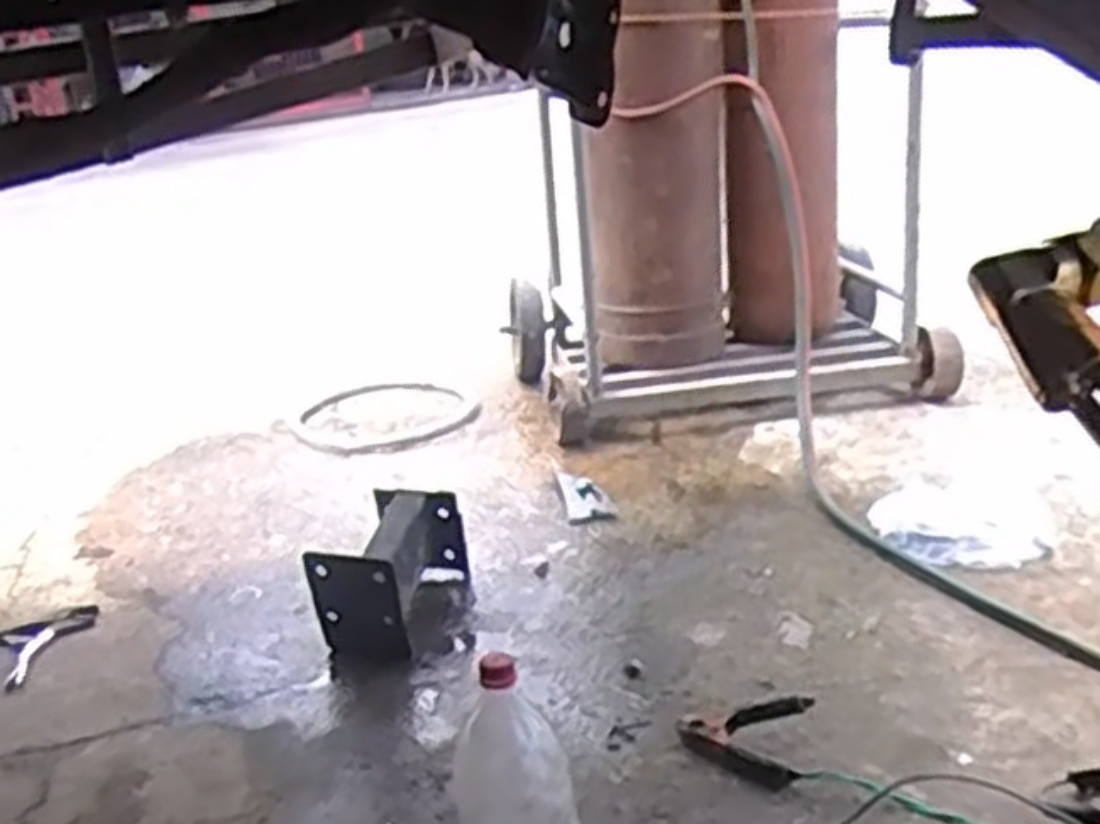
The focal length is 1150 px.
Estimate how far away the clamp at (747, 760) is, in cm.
121.7
